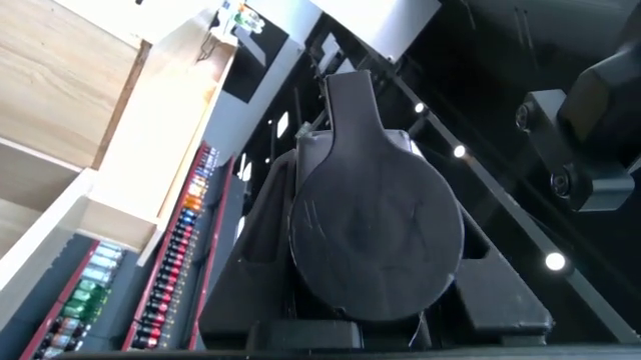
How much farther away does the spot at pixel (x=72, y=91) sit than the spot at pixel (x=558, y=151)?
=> Approximately 39.4 centimeters
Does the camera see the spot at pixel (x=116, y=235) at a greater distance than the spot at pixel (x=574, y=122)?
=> Yes
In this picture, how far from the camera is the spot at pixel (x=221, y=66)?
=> Approximately 140.4 centimeters
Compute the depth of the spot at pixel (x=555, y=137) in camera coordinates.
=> Approximately 20.8 centimeters
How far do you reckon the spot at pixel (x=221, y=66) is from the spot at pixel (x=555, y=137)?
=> Approximately 140.5 centimeters
